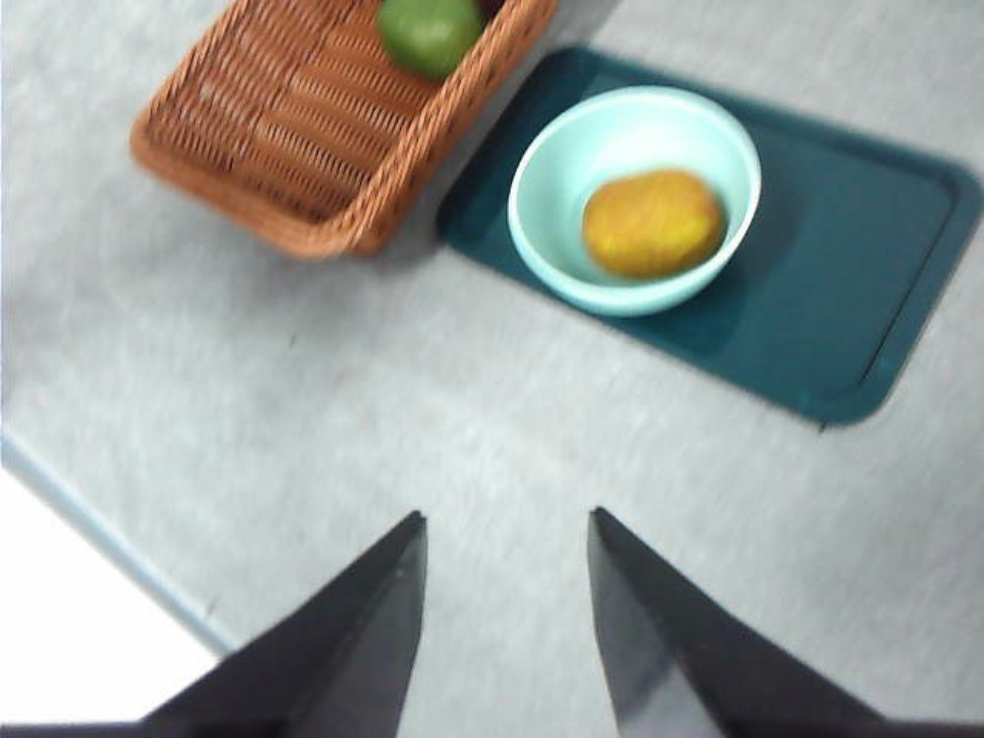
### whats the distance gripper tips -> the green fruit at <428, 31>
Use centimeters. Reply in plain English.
The Euclidean distance from the gripper fingertips to the green fruit at <428, 31> is 37.2 cm.

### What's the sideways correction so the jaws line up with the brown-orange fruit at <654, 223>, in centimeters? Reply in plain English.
Laterally, the brown-orange fruit at <654, 223> lies away from the gripper tips by 7.4 cm right.

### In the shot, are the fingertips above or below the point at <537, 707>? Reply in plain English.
In the shot, the fingertips are above the point at <537, 707>.

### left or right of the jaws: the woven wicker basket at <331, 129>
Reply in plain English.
From the hand's current position, the woven wicker basket at <331, 129> is to the left.

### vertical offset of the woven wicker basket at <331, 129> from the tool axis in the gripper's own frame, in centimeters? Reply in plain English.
In the eye-in-hand camera, the up/down gap between the gripper's aim and the woven wicker basket at <331, 129> is 5.2 cm up.

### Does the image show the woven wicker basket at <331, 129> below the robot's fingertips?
No.

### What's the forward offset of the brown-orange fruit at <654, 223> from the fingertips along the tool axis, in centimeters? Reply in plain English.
Looking down the gripper's axis, the fingertips are behind the brown-orange fruit at <654, 223> by 24.4 cm.

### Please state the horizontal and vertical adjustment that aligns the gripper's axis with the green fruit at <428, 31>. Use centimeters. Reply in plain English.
Aligning the claw with the green fruit at <428, 31> in gripper coordinates takes 4.5 cm left and 10.8 cm up.

